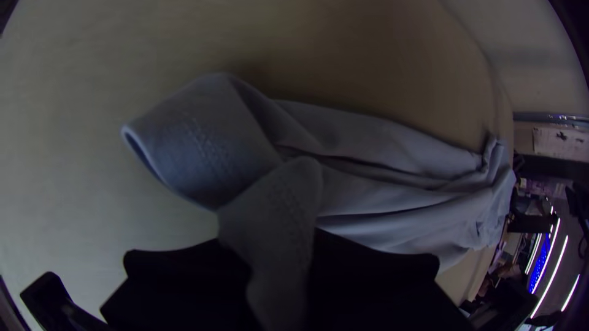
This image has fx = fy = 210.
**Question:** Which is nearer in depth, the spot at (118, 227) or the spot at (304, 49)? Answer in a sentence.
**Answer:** The spot at (118, 227) is closer.

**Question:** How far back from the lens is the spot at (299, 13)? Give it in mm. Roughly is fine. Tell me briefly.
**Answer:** About 114 mm from the camera.

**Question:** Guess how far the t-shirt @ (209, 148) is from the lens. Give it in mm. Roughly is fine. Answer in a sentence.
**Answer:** It's 79 mm away.

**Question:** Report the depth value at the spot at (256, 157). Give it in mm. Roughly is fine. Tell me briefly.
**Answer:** About 85 mm from the camera.

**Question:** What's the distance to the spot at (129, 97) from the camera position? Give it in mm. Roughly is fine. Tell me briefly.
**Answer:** Around 88 mm.

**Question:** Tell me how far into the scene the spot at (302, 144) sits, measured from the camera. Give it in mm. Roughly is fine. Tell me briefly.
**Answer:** Around 108 mm.

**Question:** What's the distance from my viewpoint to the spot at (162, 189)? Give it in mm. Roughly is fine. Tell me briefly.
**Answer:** Depth: 100 mm.

